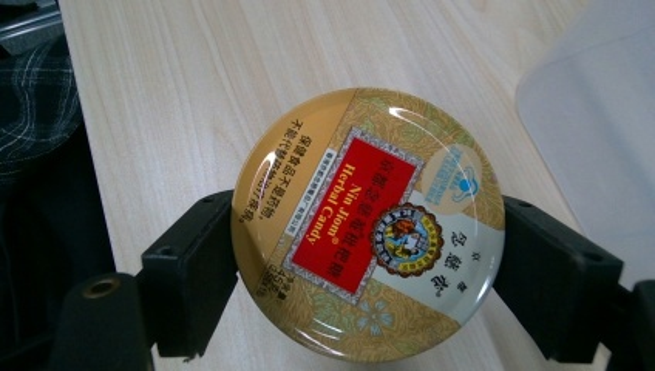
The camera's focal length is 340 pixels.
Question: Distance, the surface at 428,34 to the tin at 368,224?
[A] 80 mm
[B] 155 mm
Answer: [B]

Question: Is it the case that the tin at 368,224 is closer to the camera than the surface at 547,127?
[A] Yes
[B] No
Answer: [A]

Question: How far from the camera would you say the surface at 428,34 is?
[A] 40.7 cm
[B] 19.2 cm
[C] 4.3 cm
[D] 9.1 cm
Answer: [B]

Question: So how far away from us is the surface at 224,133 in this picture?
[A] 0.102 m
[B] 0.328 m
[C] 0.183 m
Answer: [C]

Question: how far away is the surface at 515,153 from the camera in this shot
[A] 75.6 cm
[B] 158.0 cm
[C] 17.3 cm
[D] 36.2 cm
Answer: [C]

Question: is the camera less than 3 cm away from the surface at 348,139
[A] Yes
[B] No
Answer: [B]

